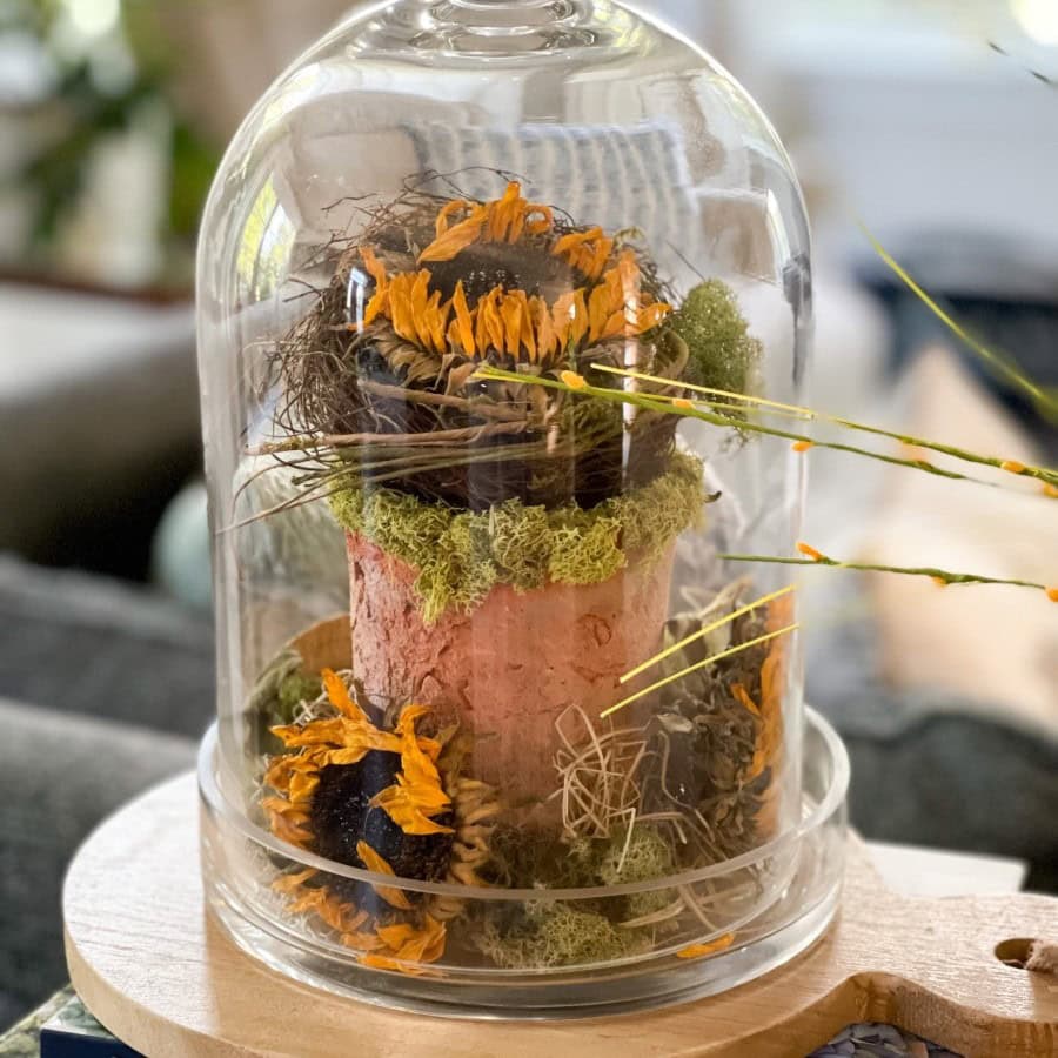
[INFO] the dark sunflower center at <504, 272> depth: 75 centimetres.
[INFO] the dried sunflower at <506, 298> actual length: 9 centimetres.
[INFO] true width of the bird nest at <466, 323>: 12 centimetres.
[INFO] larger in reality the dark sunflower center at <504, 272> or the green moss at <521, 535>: The green moss.
